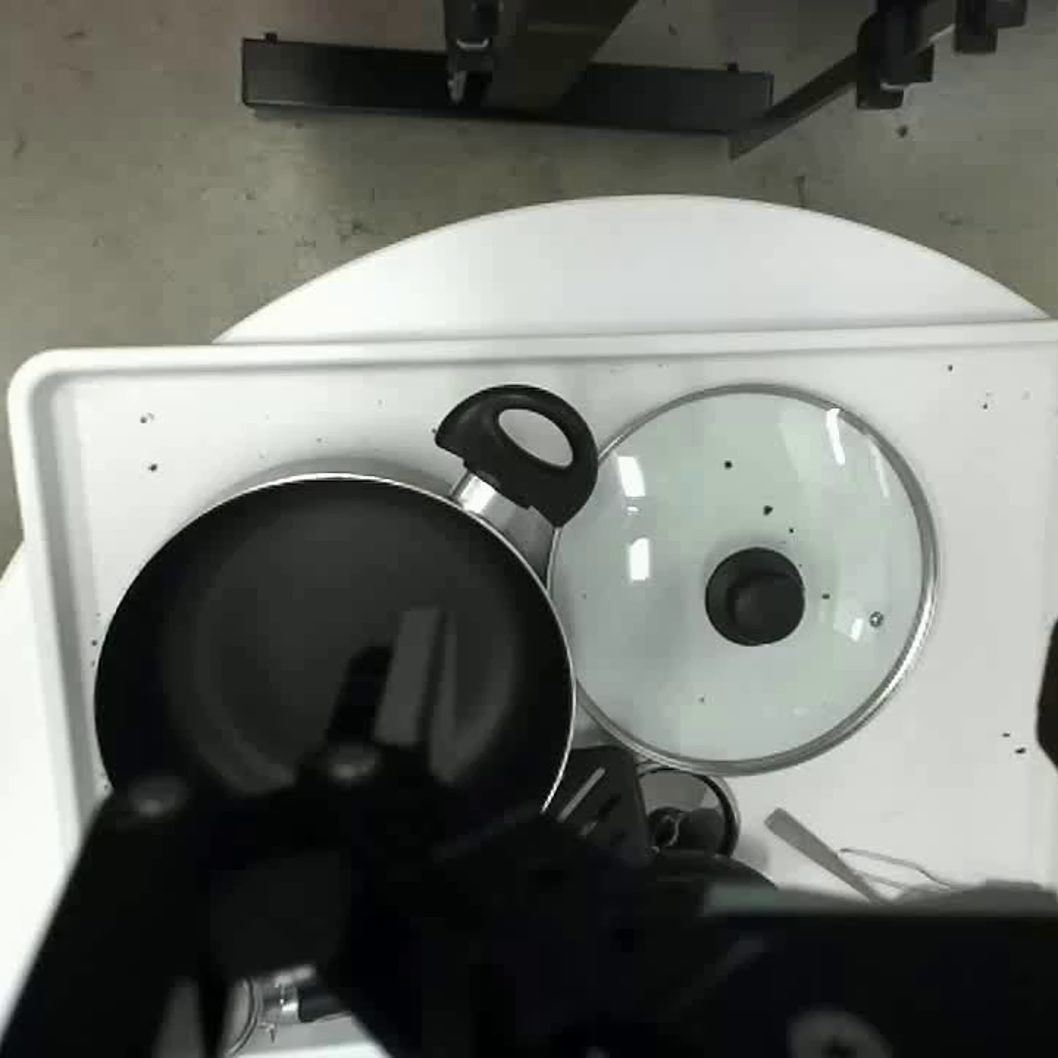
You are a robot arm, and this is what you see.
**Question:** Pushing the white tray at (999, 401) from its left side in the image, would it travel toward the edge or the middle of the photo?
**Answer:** The edge

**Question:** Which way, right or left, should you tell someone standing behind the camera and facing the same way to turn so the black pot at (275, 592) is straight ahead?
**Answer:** Left

